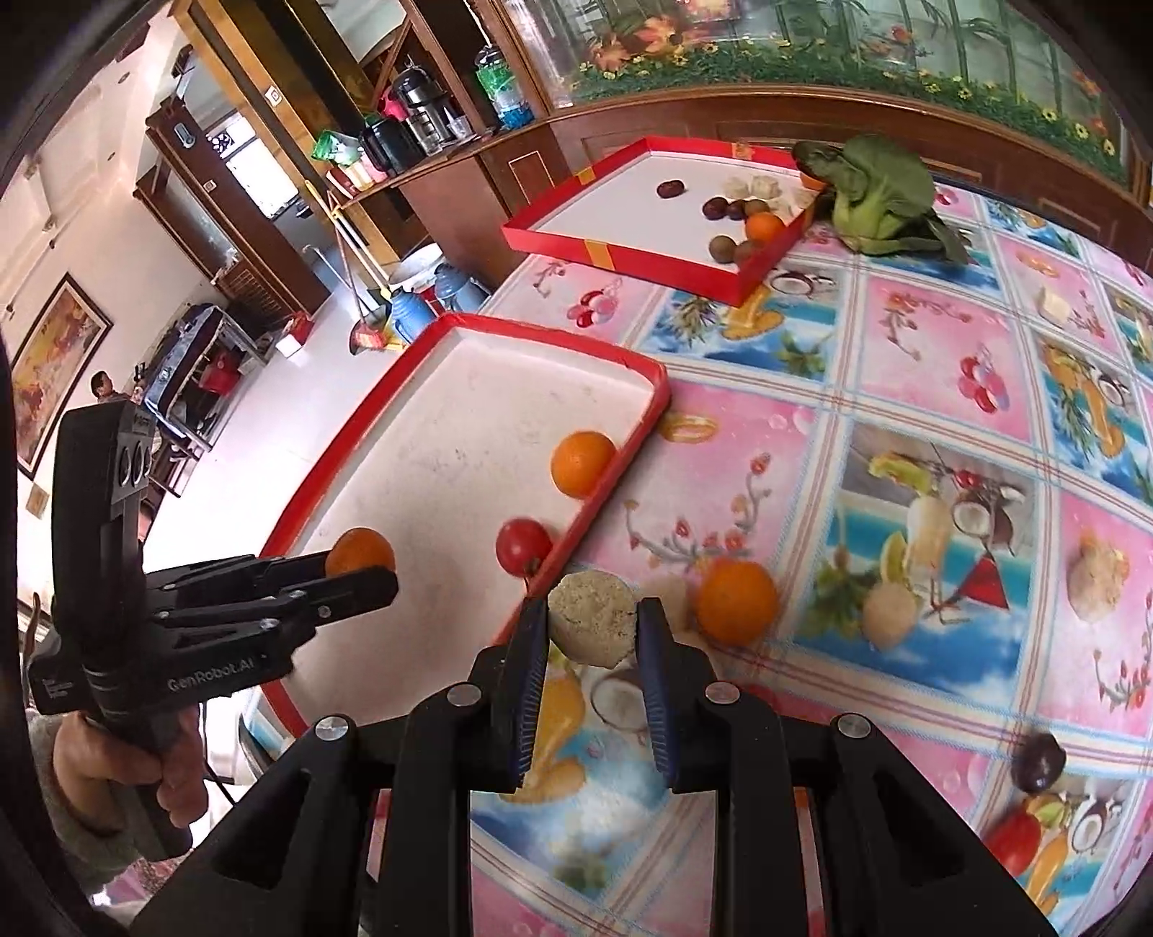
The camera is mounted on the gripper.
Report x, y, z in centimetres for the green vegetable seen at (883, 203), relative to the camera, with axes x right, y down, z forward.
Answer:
22.4, -22.2, 22.6
